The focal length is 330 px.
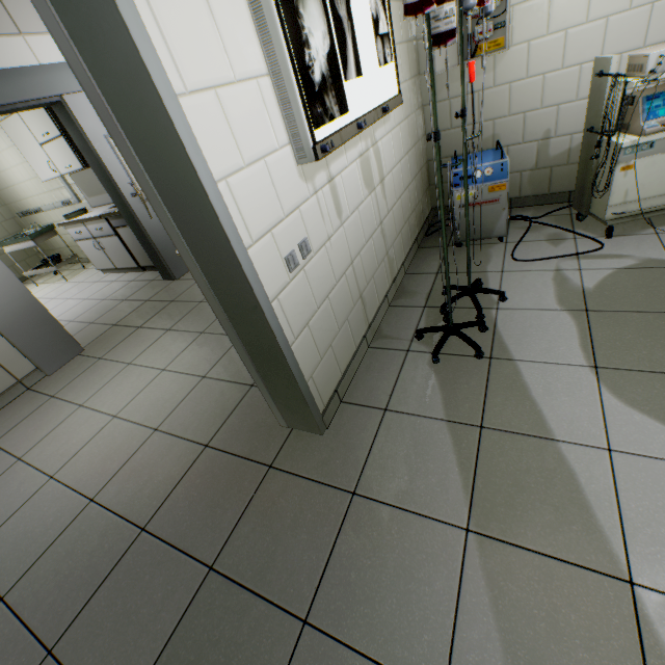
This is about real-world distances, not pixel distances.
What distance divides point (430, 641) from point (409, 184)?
122 inches

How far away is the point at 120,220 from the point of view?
458cm

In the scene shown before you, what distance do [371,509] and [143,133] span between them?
167 cm

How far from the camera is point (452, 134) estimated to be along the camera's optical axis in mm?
3293

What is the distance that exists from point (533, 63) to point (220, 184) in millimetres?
3110

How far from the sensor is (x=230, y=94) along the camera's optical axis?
1166 millimetres

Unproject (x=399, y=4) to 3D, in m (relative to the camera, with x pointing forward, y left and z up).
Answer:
(2.54, -0.51, 2.51)

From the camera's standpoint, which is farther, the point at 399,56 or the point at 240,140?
the point at 399,56

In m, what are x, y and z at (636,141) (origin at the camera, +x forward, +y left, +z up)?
(2.21, -2.02, 1.27)

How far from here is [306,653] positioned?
3.83 ft

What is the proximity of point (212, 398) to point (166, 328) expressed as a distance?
1468 mm

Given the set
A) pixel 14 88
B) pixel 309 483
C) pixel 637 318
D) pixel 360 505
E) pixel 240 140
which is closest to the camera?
pixel 240 140

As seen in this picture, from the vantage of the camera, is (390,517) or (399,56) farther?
(399,56)

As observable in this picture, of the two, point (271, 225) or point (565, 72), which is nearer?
point (271, 225)

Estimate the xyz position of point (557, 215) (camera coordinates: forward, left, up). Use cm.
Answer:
(310, -210, 109)

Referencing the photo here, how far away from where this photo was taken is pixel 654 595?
1.05m

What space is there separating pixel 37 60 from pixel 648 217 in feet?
18.5

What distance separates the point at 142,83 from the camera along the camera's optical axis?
3.06 ft

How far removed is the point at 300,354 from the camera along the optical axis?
1.65 m

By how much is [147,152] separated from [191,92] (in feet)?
0.77

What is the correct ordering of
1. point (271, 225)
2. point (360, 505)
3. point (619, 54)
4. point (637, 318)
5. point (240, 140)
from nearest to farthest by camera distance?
point (240, 140)
point (271, 225)
point (360, 505)
point (637, 318)
point (619, 54)

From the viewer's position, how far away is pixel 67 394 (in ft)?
9.74

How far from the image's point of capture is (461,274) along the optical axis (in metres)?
2.76
